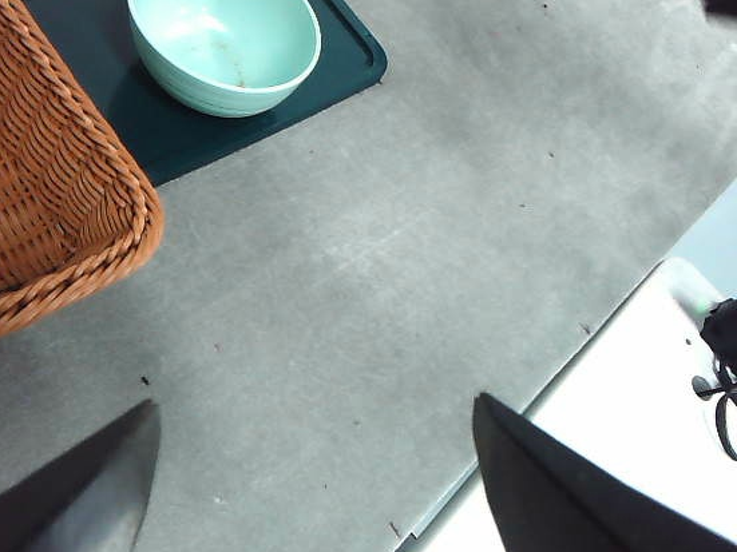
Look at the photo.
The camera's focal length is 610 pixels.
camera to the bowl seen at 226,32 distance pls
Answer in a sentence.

The distance from the camera to the bowl seen at 226,32 is 43.6 cm.

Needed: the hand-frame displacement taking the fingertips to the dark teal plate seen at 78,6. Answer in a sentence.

Using the gripper's own axes, the move from the fingertips to the dark teal plate seen at 78,6 is 16.1 cm to the left, 9.3 cm up and 33.7 cm forward.

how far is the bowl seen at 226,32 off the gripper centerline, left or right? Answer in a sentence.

The horizontal offset in the image from the tool tip to the bowl seen at 226,32 is 6.7 cm to the left.

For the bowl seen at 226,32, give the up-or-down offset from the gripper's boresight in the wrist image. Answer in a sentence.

In the gripper's frame, the bowl seen at 226,32 sits relative to its pointing line, up or down, at 7.7 cm up.

